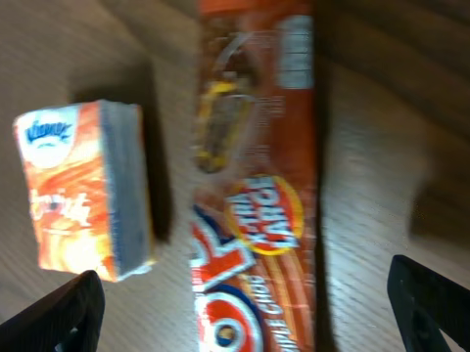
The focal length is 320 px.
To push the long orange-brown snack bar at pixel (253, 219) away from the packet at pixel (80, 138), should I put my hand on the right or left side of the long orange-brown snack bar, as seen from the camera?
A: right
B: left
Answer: B
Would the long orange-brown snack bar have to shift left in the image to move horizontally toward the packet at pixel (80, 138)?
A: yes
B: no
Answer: A
